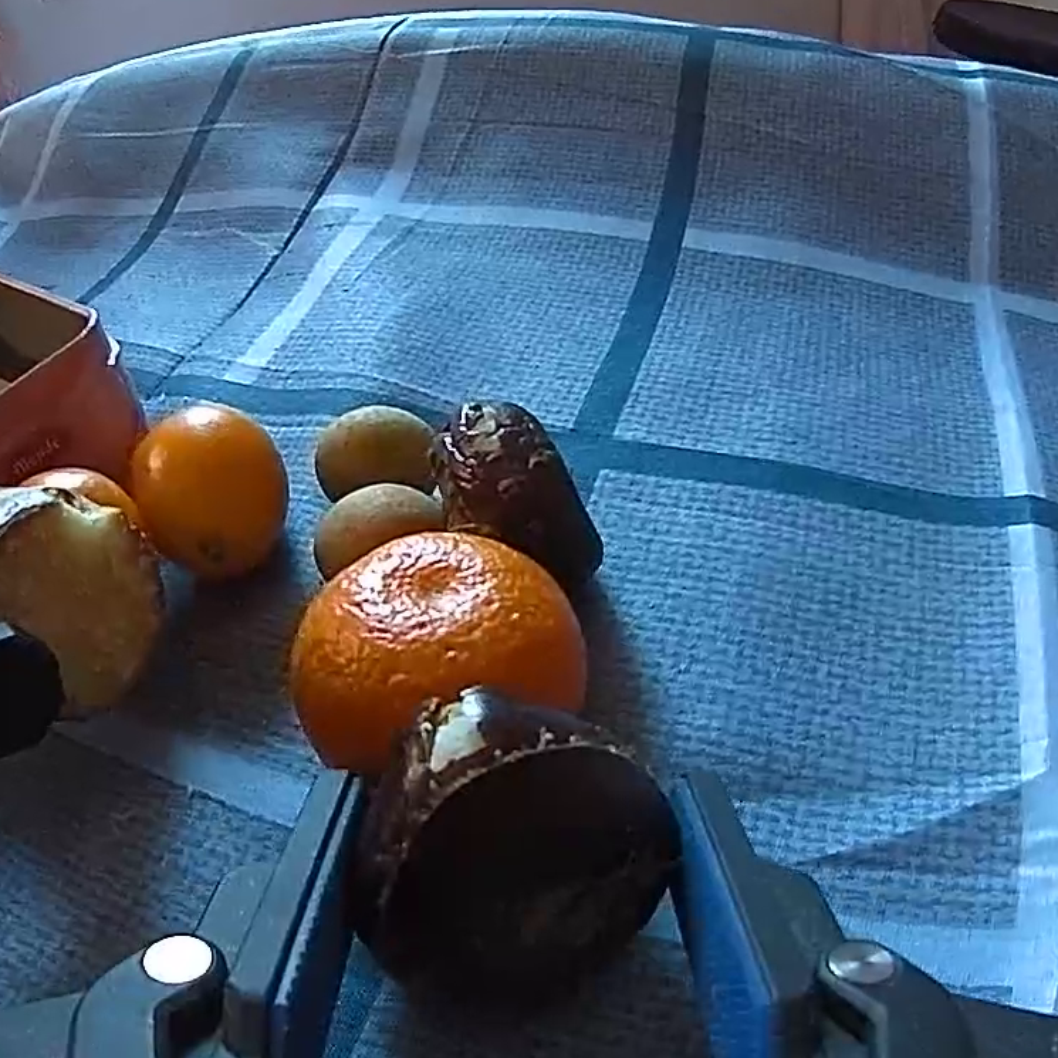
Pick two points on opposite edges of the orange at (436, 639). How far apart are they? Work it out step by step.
Physical size ≈ 4.5 cm
Edges: (289, 685), (567, 599)
Size in pixels = √((567 - 289)² + (685 - 599)²) = 291 px
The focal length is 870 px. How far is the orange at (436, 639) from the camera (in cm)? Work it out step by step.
Depth = focal length · physical size / size in pixels = 870 · 4.5 / 291 = 13.5 cm
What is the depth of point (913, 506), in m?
0.179
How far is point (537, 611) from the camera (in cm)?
12.9
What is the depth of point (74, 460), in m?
0.184
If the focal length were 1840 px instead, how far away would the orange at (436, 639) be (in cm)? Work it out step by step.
Depth = focal length · physical size / size in pixels = 1840 · 4.5 / 291 = 28.5 cm
